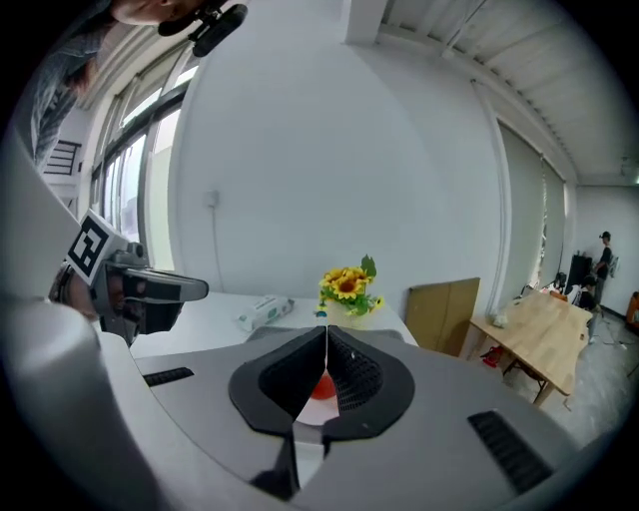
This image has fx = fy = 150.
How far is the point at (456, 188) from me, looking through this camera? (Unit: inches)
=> 28.5 in
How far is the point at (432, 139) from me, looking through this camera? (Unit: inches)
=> 26.4 in
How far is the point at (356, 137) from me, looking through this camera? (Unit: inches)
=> 26.2 in
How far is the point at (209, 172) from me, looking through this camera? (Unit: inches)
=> 26.5 in
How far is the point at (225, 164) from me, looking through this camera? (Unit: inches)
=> 26.3 in
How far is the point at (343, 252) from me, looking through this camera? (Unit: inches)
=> 29.8 in
